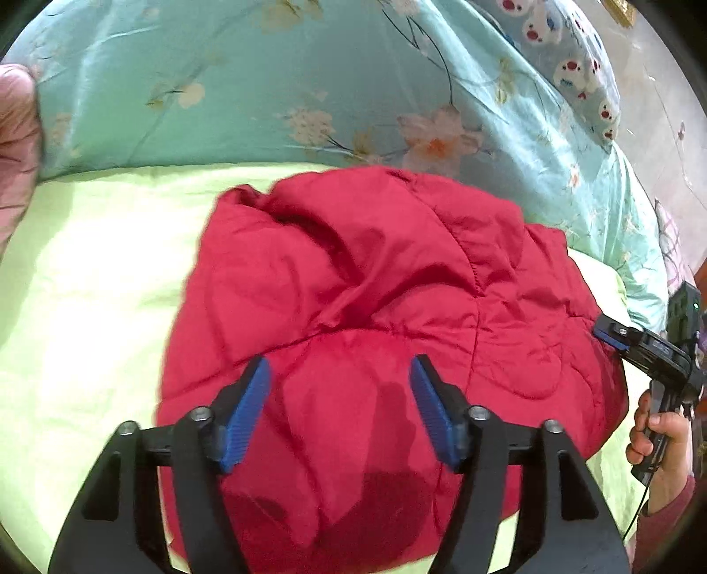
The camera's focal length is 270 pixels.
Point to a turquoise floral quilt. 264,79
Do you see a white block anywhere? No.
